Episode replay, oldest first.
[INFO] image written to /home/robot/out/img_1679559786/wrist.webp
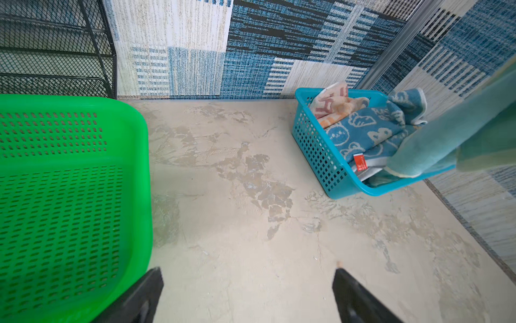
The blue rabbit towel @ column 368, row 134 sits thirty-seven centimetres from the camera.
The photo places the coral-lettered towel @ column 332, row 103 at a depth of forty-three centimetres.
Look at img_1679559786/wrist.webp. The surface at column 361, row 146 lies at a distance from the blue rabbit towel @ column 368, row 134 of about three centimetres.
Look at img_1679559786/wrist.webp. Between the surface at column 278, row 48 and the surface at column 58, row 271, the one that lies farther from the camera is the surface at column 278, row 48.
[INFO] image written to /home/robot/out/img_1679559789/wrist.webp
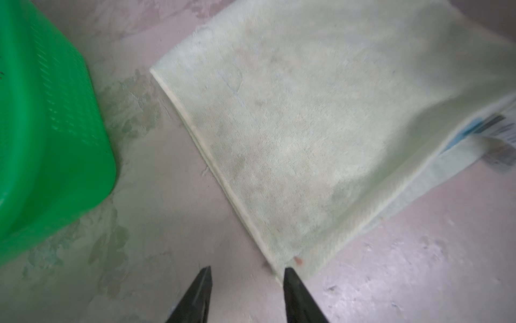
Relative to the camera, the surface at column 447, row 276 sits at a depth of thirteen centimetres.
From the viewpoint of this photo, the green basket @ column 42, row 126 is ten centimetres away.
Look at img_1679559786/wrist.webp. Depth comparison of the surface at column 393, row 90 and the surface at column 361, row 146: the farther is the surface at column 393, row 90.
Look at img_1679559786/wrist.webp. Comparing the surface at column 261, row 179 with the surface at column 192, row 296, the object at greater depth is the surface at column 261, row 179.
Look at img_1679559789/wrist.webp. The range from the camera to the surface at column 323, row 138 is sixteen centimetres.
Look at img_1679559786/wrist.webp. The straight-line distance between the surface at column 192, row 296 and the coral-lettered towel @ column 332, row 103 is forty-five centimetres.
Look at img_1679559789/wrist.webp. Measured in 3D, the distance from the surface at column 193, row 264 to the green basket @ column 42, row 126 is fourteen centimetres.
